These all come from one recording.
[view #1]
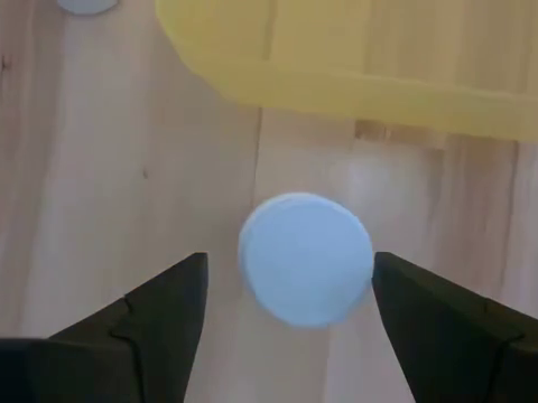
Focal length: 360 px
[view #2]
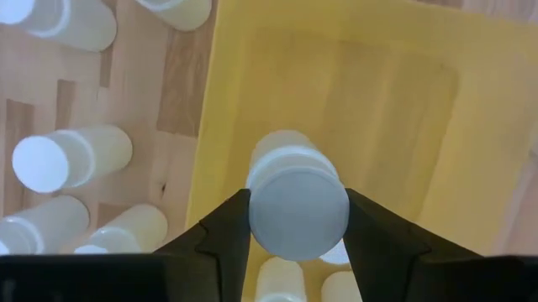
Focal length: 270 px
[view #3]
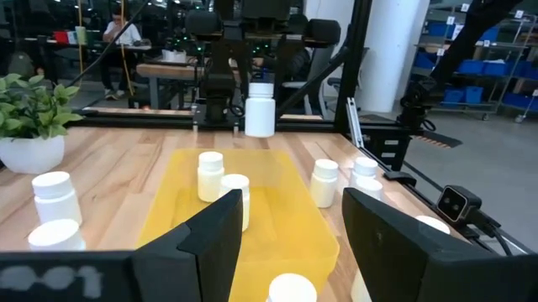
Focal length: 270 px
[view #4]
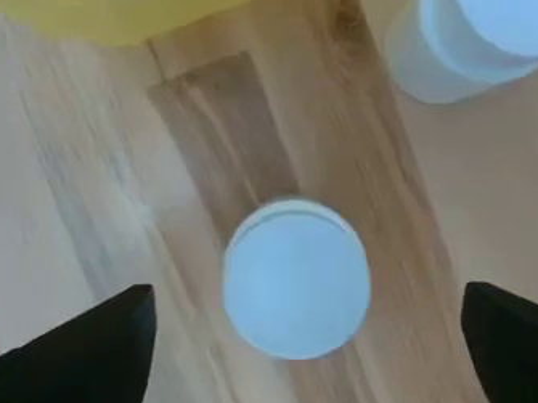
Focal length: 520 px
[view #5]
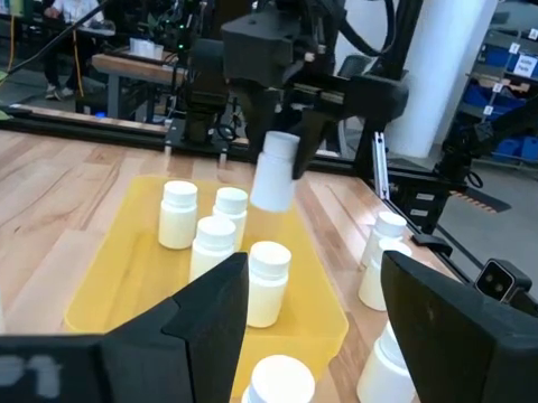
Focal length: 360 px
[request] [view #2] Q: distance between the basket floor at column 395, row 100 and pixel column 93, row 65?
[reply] The distance is about 24.4 centimeters.
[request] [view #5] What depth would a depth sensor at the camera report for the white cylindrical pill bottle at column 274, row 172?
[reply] Close to 32.8 centimeters.
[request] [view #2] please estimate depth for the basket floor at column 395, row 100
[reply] 21.4 centimeters or so.
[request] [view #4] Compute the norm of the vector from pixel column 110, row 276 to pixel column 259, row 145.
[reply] The distance is about 7.5 centimeters.
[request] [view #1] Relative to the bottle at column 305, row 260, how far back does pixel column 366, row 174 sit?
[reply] Roughly 7.2 centimeters farther from the camera.
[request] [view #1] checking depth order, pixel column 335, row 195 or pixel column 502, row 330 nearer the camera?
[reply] Pixel column 502, row 330 is in front.
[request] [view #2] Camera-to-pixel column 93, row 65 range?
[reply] 22.1 centimeters.
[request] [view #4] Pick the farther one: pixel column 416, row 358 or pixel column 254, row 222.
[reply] Pixel column 416, row 358 is deeper.
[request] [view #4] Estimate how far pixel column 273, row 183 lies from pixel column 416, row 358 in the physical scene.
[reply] Around 8.5 centimeters, point to point.
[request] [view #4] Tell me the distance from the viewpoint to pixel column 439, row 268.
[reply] 19.3 centimeters.
